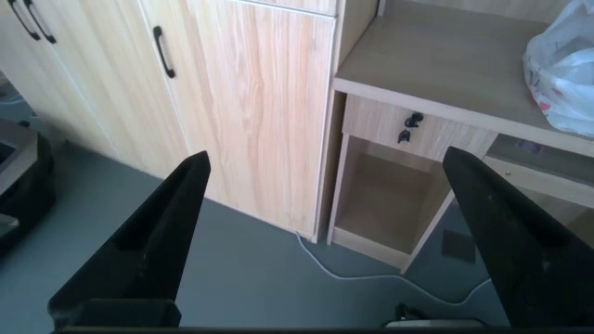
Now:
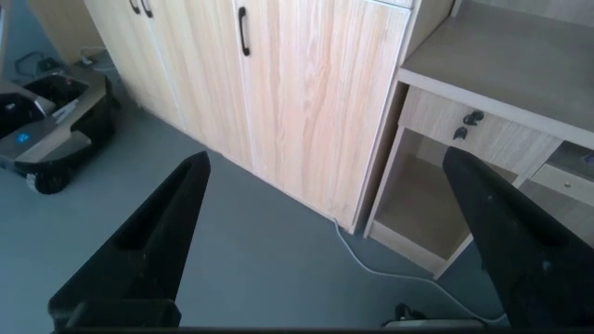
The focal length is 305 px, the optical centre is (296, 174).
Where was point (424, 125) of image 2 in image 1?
[368, 131]
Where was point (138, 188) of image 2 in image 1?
[75, 234]
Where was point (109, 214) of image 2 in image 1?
[41, 271]
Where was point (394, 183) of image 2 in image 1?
[349, 186]
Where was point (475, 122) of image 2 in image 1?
[416, 124]
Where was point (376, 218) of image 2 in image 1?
[336, 224]
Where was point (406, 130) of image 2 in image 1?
[351, 137]
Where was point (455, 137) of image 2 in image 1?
[399, 140]
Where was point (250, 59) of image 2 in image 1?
[176, 81]
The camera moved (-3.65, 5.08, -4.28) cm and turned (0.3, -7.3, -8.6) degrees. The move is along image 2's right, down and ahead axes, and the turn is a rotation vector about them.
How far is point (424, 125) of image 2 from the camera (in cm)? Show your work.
In image 1: (368, 131)
Lens distortion: small
Without the rotation = (368, 131) rotated by (-0.3, 7.3, 8.6) degrees = (416, 146)
Shift in y = 146 - 125 = 21 px
Pixels from centre = 146 - 174 = -28 px
Depth = (focal length · move down - pixels from centre · move ahead) / shift = (305 · 5.08 - (-28) · (-4.28)) / 21 = (1549.4 - 119.84) / 21 = 1429.56 / 21 = 68.1 cm
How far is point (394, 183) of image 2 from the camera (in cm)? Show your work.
In image 1: (349, 186)
Lens distortion: small
Without the rotation = (349, 186) rotated by (-0.3, 7.3, 8.6) degrees = (387, 199)
Shift in y = 199 - 183 = 16 px
Pixels from centre = 199 - 174 = 25 px
Depth = (focal length · move down - pixels from centre · move ahead) / shift = (305 · 5.08 - 25 · (-4.28)) / 16 = (1549.4 - (-107)) / 16 = 1656.4 / 16 = 103.5 cm
